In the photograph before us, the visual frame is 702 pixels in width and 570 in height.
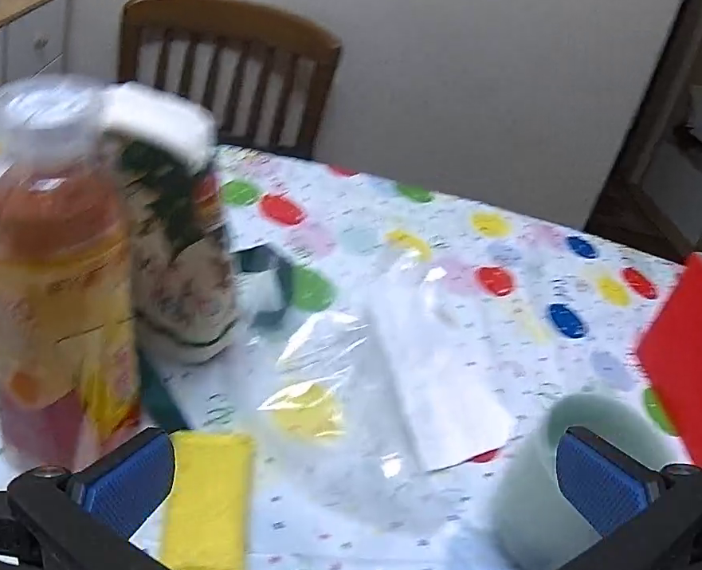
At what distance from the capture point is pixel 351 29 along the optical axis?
108.6 centimetres

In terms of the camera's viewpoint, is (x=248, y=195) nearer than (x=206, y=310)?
No

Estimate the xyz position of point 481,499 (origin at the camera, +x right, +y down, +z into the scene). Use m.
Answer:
(0.072, 0.118, 0.309)

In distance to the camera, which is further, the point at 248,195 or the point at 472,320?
the point at 248,195

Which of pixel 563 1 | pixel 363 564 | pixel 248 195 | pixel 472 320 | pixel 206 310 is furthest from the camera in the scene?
pixel 563 1

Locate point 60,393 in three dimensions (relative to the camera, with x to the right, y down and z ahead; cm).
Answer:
(-11.3, 4.2, 21.1)

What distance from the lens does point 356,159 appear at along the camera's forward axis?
1253mm

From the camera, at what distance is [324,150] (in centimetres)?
123.5

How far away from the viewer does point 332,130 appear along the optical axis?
3.971 ft

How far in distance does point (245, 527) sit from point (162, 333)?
120 mm

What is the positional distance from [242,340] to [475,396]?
0.151 m

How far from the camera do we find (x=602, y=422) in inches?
11.44

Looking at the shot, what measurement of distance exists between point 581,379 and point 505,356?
62 mm

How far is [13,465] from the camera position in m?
0.250

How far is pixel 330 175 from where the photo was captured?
1.858 ft

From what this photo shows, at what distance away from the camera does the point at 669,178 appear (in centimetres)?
261.8

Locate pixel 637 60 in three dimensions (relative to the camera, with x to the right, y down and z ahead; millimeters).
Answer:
(628, -497, 1141)

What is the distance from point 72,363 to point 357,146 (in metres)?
1.086

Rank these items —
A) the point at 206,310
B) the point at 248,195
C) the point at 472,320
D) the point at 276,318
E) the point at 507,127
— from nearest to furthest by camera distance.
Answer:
the point at 206,310 < the point at 276,318 < the point at 472,320 < the point at 248,195 < the point at 507,127

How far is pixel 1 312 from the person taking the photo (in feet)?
0.614

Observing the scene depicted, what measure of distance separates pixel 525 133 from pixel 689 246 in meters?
1.671

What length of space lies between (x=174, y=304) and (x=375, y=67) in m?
0.951

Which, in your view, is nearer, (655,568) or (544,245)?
(655,568)
